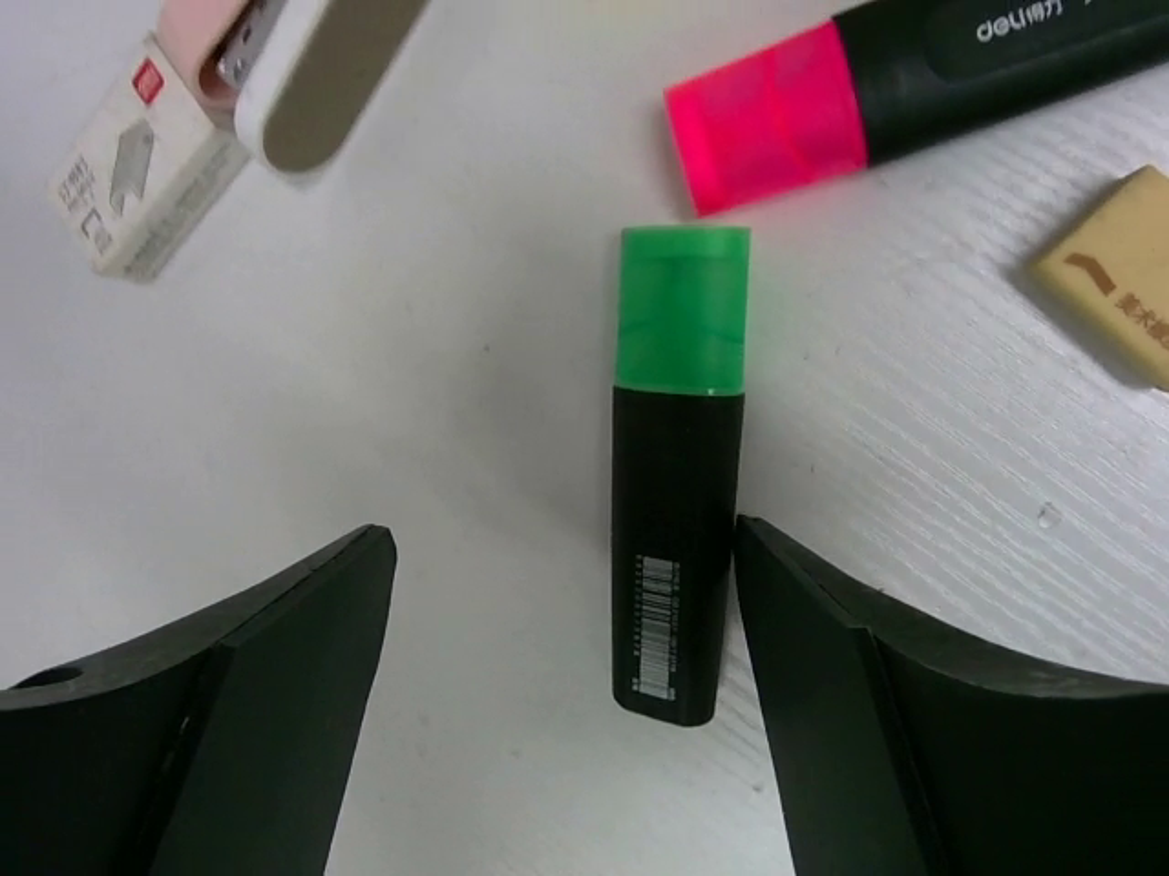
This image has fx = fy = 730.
> What size is the green highlighter @ [678, 473] along its longest edge? Answer in a sentence.
I'd guess 10.2 centimeters.
> Would you mind estimating how wide the green highlighter @ [678, 473] is? Tell me briefly.
Something like 2.5 centimeters.
> Guess how far the tan eraser is from the lens. Answer in a sentence.
I'd say 11.7 centimeters.
> In this image, which is closer: the pink highlighter @ [877, 93] or the small white cardboard box? Tell me briefly.
The pink highlighter, I think.
> Looking at this photo, what's the depth of the green highlighter @ [678, 473]? Tell me briefly.
14.2 centimeters, roughly.
